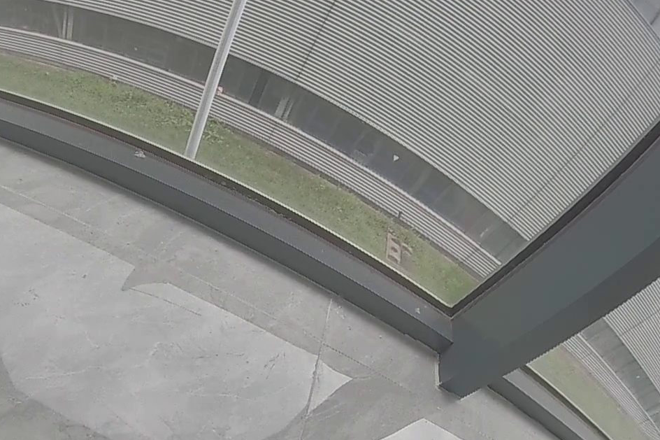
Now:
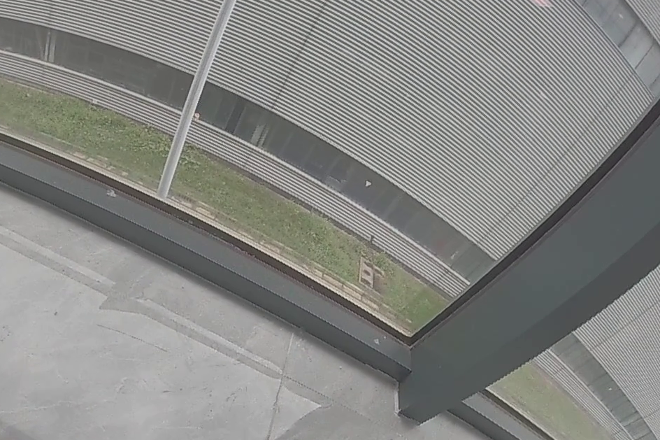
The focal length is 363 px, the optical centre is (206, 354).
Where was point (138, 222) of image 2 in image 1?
[169, 183]
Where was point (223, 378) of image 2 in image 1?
[260, 345]
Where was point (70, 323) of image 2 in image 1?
[99, 286]
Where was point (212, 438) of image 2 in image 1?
[249, 406]
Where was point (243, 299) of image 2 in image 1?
[279, 264]
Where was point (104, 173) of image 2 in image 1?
[132, 134]
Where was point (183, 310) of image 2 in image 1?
[217, 273]
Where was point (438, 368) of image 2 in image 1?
[482, 340]
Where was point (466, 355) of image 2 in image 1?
[512, 325]
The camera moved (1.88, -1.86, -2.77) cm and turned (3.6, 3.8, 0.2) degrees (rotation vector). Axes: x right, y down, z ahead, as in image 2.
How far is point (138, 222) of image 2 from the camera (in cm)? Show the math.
Same point in image 1: (169, 183)
Lens distortion: too large to triangulate
Estimated depth: about 63.6 cm
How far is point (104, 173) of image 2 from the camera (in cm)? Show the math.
Same point in image 1: (132, 134)
Lens distortion: too large to triangulate
Estimated depth: about 65.8 cm
